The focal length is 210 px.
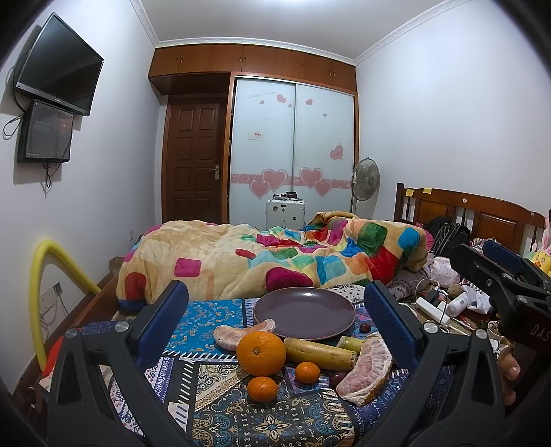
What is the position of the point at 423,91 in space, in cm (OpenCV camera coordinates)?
(123.7, -109.5, 119.9)

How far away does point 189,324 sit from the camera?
341mm

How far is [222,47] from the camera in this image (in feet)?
5.808

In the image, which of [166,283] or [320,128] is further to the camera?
[320,128]

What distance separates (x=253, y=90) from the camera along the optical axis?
201.6 centimetres

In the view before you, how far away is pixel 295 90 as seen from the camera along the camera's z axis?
81.90 inches

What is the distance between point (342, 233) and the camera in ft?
3.413

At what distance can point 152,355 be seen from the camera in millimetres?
63

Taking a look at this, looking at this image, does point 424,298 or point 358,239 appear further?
point 358,239

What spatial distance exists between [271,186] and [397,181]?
50.91 inches

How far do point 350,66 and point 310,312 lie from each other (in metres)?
2.947

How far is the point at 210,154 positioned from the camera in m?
2.602

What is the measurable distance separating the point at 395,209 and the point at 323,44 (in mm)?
2074

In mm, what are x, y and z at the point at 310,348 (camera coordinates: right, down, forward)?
(48, 176, 254)

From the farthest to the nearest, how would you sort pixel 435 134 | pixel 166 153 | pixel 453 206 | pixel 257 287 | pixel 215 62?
1. pixel 166 153
2. pixel 215 62
3. pixel 435 134
4. pixel 453 206
5. pixel 257 287

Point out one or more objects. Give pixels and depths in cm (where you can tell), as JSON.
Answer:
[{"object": "banana", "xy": [320, 350], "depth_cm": 24.8}, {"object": "empty purple plate", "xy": [303, 313], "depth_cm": 39.1}, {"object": "yellow foam tube", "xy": [35, 286]}, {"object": "pomelo segment", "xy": [366, 370], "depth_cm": 20.1}, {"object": "colourful quilt", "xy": [261, 258], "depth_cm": 70.3}, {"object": "wooden headboard", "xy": [475, 213]}]

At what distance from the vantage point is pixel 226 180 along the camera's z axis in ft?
6.953

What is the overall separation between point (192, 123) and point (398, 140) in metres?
2.478
